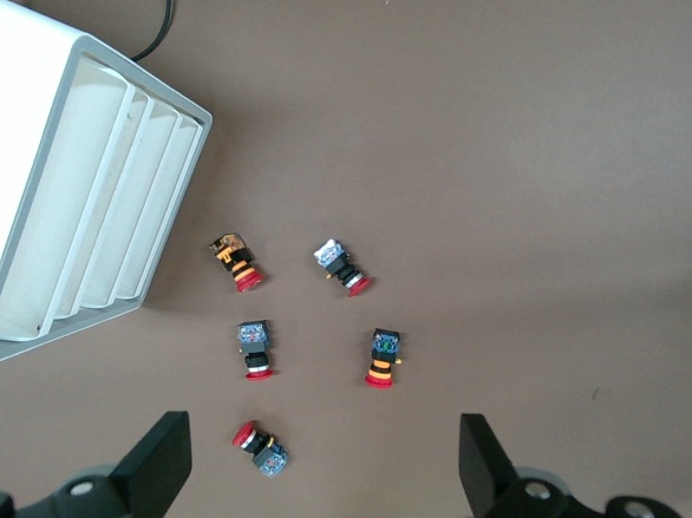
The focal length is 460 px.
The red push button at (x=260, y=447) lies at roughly 64 centimeters from the camera.
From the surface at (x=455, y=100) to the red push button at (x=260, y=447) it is 54 centimeters.
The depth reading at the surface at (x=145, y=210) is 55 centimeters.
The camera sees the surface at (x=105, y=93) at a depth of 39 centimeters.
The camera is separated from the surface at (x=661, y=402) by 62 centimeters.
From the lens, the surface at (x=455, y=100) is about 60 centimeters away.
